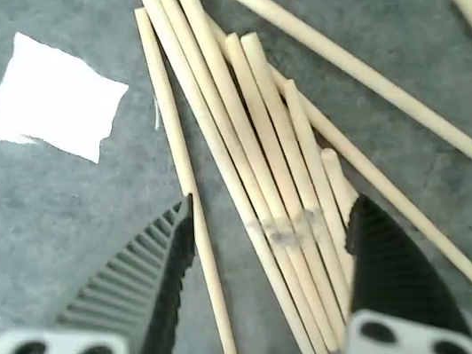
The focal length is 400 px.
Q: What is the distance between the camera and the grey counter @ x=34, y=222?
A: 16cm
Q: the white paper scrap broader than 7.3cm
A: no
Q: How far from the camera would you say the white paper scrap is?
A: 13cm
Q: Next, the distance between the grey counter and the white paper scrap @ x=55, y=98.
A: 6cm
